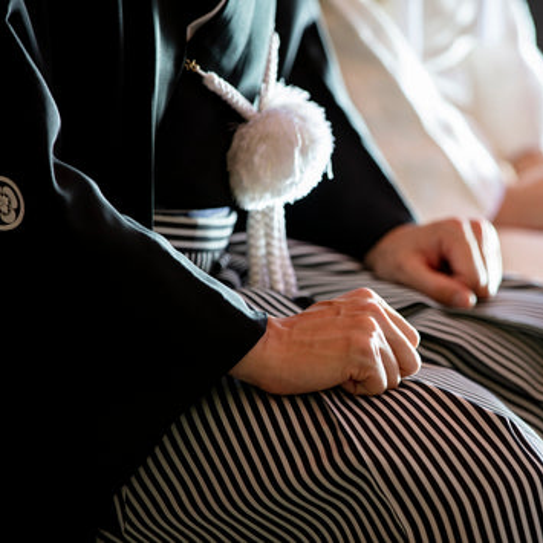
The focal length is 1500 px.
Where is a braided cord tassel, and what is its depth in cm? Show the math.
Position in the image: (271, 164)
Edge pixels: (271, 35), (277, 289)
Span in pixels = √((277 - 271)² + (289 - 35)²) = 254 px
True span ≈ 19.0 cm
Depth = focal length · true span / span in pixels = 1500 · 19.0 / 254 = 112.2 cm
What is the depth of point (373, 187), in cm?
133.8
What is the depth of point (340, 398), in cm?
100.6
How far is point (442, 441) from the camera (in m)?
0.971
